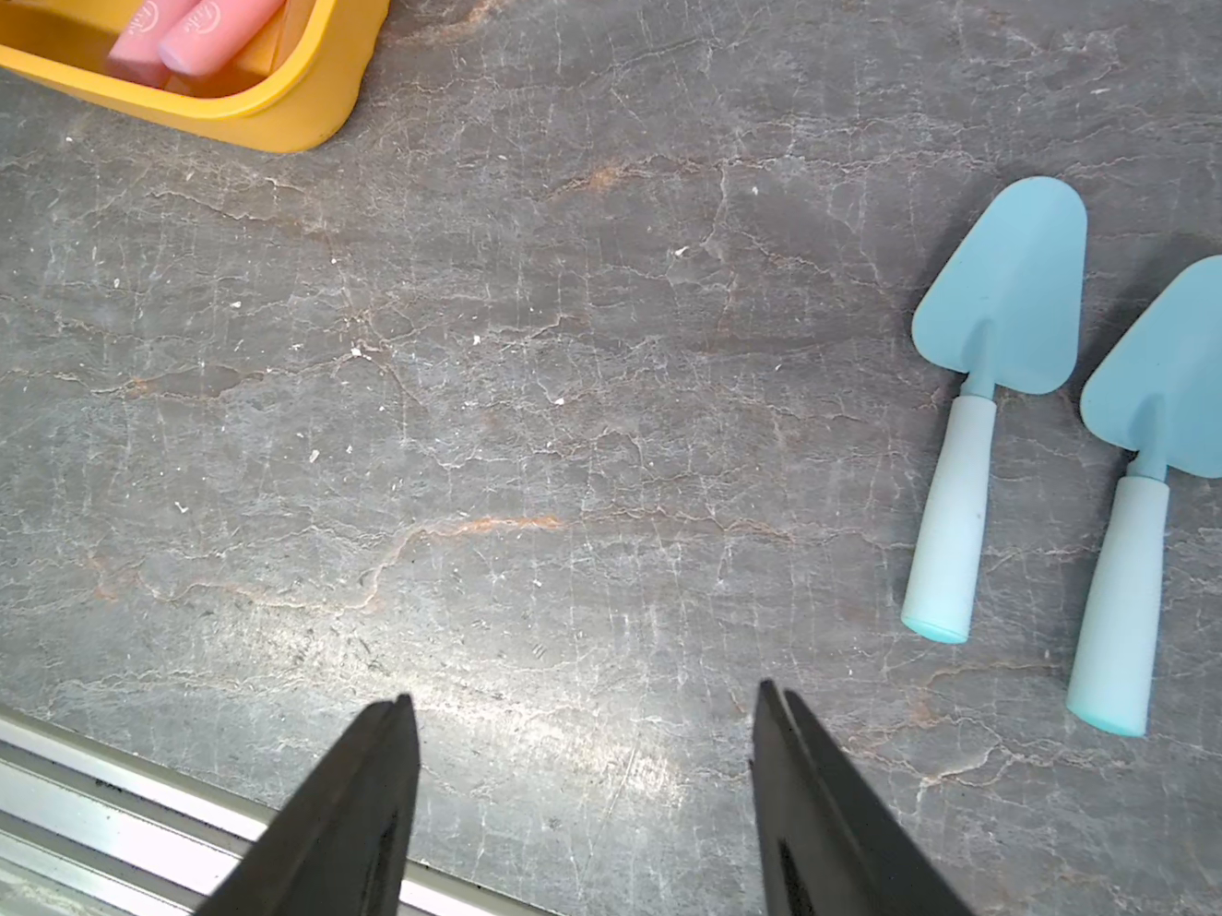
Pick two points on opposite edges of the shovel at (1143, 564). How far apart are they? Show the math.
Real size ≈ 19.4 cm
Edge pixels: (1115, 734), (1194, 263)
Apparent size = √((1194 - 1115)² + (734 - 263)²) = 478 px
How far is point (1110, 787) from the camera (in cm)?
28.0
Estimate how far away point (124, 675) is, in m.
0.320
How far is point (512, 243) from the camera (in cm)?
32.7
